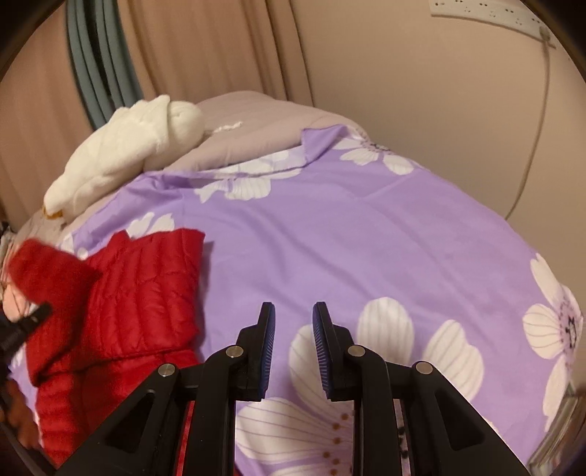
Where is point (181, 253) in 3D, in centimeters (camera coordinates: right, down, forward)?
(-12.2, 0.2, 22.9)

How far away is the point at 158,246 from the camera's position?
0.772 feet

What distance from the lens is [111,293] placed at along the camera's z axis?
0.636 ft

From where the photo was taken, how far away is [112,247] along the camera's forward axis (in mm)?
266

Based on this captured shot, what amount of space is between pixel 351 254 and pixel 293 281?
0.08 meters

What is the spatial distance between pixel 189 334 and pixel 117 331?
8.1cm

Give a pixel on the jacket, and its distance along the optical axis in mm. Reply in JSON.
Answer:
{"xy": [139, 293], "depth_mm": 191}

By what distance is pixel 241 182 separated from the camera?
37.5 cm

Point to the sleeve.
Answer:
(40, 266)

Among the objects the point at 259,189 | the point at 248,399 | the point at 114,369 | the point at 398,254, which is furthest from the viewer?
the point at 259,189

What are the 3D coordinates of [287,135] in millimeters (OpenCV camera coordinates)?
(-12, -238, 425)

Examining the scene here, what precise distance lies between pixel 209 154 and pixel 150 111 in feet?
0.71

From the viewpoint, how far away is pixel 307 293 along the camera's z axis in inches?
9.08

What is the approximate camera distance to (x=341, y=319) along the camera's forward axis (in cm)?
20.9

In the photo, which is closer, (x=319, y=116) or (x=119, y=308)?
(x=119, y=308)

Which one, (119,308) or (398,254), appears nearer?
(119,308)

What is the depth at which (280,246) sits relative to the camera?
0.905 feet

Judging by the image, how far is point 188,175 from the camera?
0.38 m

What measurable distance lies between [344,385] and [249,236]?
0.809 ft
